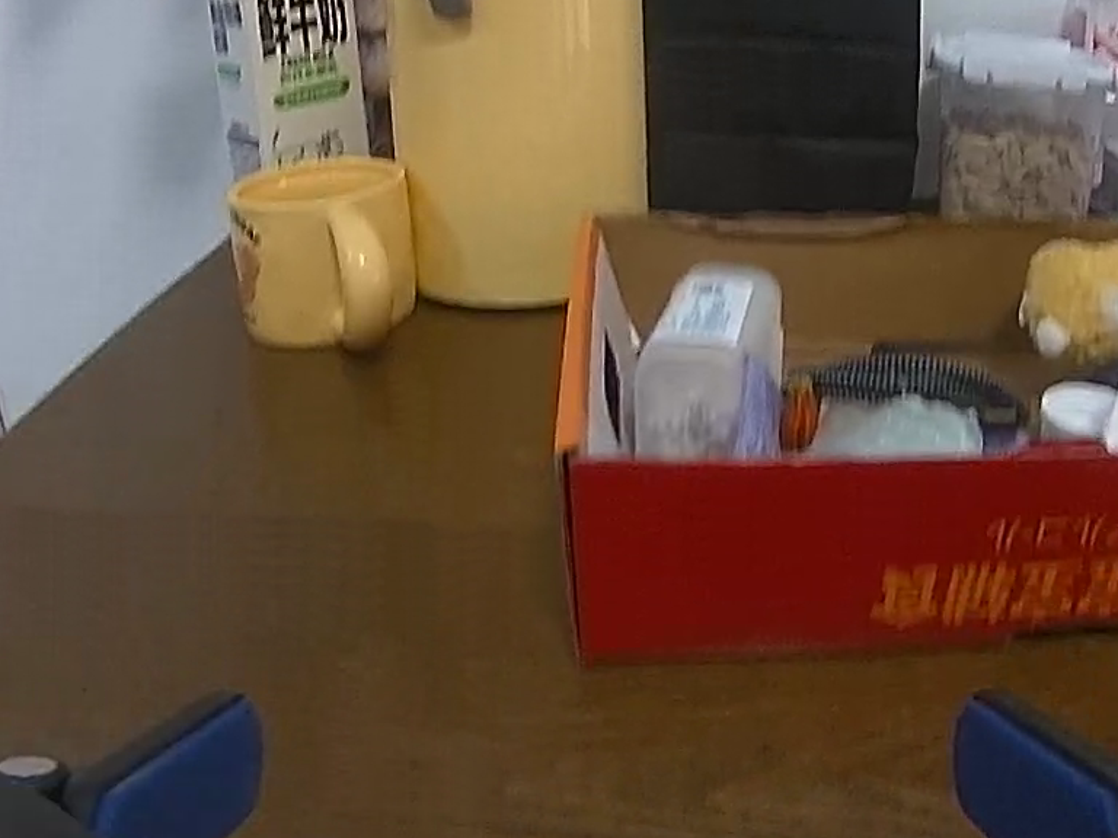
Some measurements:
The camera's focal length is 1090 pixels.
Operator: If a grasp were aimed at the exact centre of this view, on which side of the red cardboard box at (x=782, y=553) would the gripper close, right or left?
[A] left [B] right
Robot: A
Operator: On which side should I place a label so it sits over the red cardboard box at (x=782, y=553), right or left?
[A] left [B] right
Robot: B
